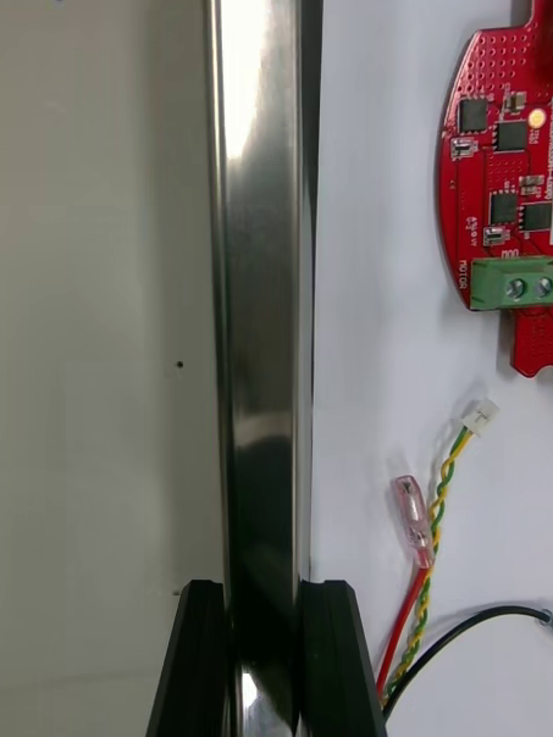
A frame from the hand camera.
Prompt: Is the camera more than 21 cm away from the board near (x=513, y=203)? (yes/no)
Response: no

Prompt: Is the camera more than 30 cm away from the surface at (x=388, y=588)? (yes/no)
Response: no

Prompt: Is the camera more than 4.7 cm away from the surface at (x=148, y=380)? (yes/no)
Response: yes

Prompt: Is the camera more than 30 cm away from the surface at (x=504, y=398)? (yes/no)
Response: no

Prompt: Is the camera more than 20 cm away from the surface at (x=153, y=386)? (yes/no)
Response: no

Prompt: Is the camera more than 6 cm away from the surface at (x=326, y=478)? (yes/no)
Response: yes

